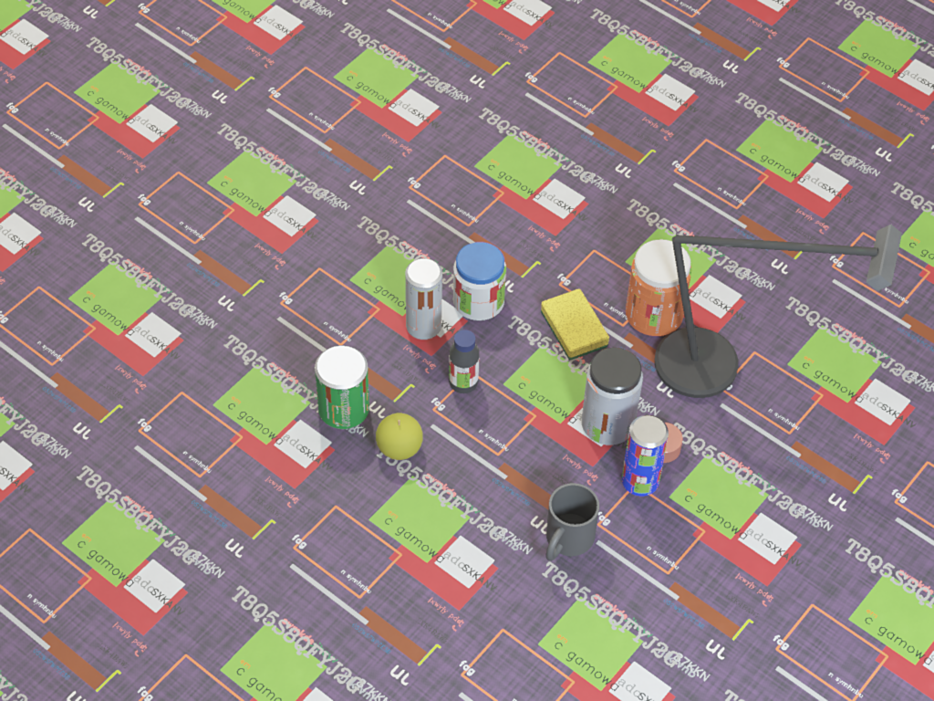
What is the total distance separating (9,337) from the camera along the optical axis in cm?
284.5

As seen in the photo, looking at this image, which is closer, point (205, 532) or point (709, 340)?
point (205, 532)

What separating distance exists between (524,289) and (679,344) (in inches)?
10.01

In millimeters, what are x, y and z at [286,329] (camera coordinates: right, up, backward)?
(-268, 32, -2863)

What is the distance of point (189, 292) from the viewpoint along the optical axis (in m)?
2.900

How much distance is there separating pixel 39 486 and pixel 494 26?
44.07 inches

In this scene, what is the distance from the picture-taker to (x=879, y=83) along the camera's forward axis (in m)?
3.180

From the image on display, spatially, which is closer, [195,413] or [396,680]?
[396,680]

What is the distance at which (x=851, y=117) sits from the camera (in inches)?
123.41

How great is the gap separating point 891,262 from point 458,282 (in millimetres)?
646

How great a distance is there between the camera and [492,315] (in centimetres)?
287.3

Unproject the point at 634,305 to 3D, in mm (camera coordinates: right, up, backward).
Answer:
(246, 66, -2832)

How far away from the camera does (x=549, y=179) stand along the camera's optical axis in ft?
9.988

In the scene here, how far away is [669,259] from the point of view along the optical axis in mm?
2786

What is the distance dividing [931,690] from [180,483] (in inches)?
41.84

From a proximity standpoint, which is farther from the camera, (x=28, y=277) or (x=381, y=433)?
(x=28, y=277)

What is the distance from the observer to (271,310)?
9.457ft

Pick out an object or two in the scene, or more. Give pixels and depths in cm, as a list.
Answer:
- bottle (463,362): 274.0 cm
- jar (656,289): 277.6 cm
